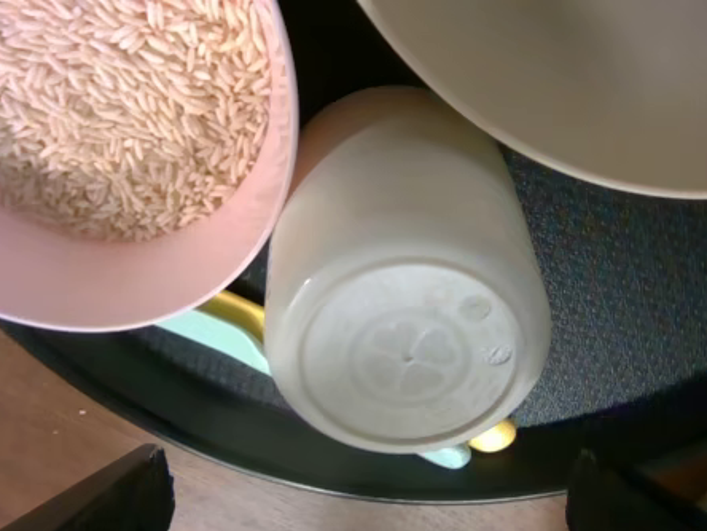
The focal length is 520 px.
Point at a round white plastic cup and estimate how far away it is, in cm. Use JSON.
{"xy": [408, 316], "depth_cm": 9.8}
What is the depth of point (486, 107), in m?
0.114
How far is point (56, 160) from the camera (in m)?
0.150
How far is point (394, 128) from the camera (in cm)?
12.5
